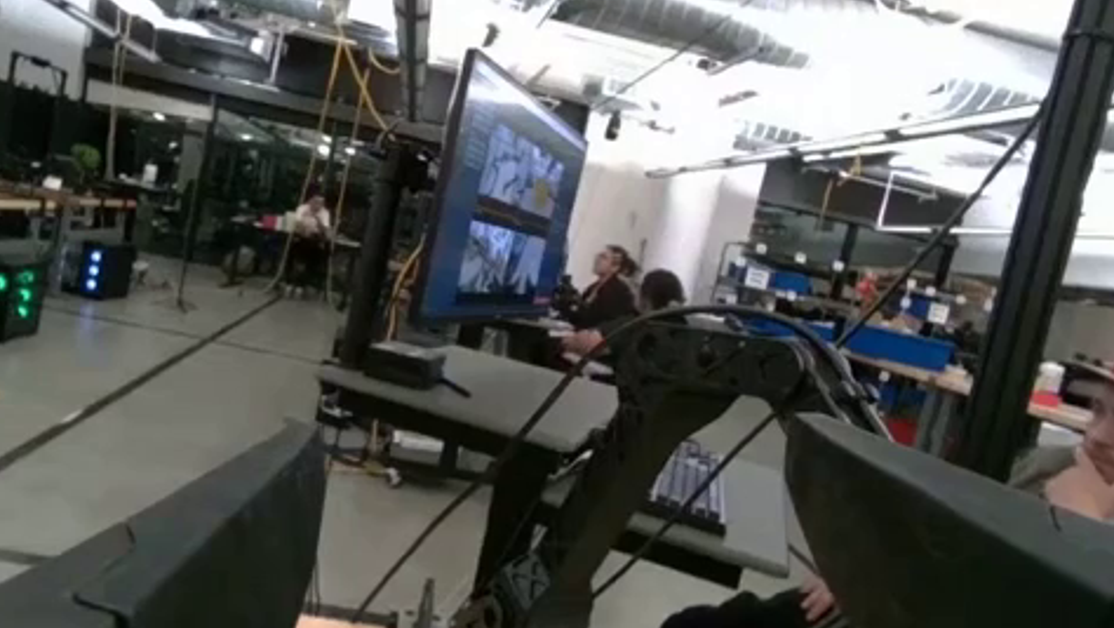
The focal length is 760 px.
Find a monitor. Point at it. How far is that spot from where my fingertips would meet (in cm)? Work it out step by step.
Where the fingertips would meet: at (550, 440), depth ≈ 11.0 cm
Monitor: at (513, 149), depth ≈ 134.8 cm
Forward = object depth - fingertip depth = 134.8 - 11.0 = 123.8 cm
Right of the fingertips ≈ 4.9 cm
Down from the fingertips ≈ -30.0 cm
Total distance = √(forward² + right² + down²) = √(123.8² + 4.9² + (-30.0)²) = 127.5 cm
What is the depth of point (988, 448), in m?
0.64
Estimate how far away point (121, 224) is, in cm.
616.2
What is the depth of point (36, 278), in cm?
503.4
